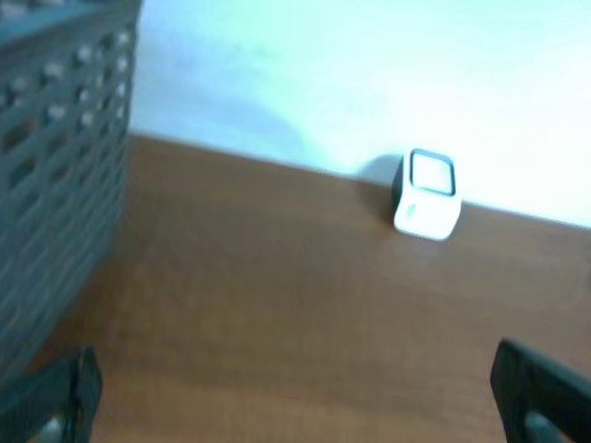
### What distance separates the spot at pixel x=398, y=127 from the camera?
0.663m

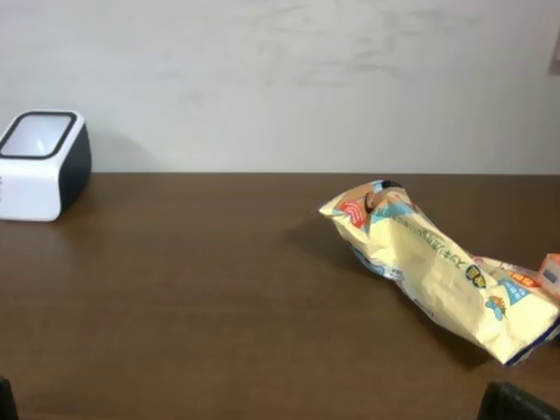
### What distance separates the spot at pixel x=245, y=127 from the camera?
0.617m

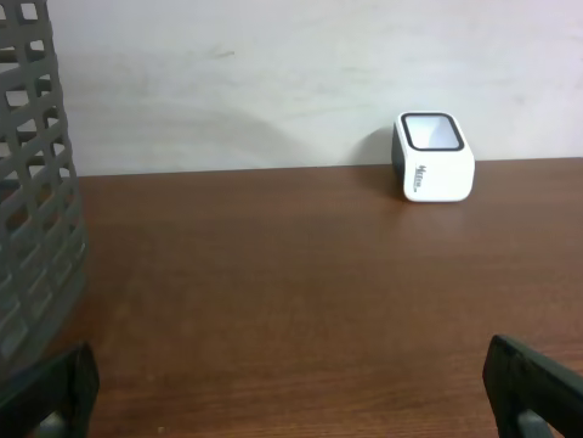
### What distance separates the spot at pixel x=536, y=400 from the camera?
0.073m

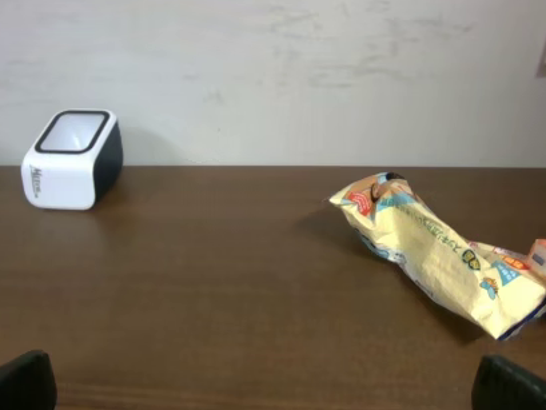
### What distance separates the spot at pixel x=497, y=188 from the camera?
0.577m

